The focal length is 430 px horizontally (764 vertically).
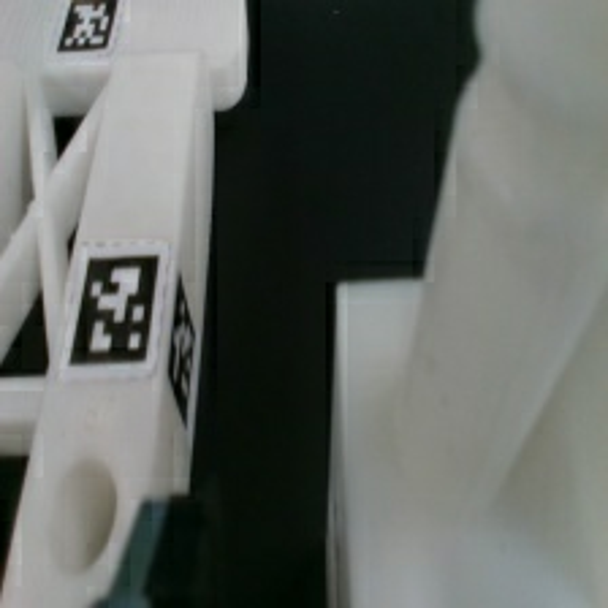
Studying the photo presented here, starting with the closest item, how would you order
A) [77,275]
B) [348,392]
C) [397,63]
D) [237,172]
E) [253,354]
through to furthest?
[348,392], [77,275], [253,354], [237,172], [397,63]

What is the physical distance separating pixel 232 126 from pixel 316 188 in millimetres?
41

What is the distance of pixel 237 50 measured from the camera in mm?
168

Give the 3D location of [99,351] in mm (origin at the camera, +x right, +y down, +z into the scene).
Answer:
(-54, 8, 110)

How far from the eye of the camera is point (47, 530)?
95 mm

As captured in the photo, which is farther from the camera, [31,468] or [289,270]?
[289,270]

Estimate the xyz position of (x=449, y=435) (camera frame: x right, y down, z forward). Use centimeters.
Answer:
(1.7, 1.0, 5.3)

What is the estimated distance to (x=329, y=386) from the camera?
139mm

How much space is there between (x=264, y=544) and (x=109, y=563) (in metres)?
0.043

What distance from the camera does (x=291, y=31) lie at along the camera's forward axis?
0.202 metres

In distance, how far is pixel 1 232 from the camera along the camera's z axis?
0.147m

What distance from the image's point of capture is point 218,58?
6.53 inches

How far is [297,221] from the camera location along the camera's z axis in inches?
6.42

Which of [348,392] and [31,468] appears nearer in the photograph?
[348,392]

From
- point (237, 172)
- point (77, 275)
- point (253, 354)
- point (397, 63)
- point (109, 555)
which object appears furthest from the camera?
point (397, 63)

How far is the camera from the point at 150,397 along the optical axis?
0.106m

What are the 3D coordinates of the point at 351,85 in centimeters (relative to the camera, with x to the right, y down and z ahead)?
(1.9, -5.3, 18.9)

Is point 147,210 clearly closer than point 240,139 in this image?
Yes

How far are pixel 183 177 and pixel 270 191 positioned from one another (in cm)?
4.3

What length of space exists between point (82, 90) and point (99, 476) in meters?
0.103

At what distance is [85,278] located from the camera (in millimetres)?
118

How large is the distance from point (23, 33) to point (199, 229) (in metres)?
0.092

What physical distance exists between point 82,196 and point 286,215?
71 millimetres
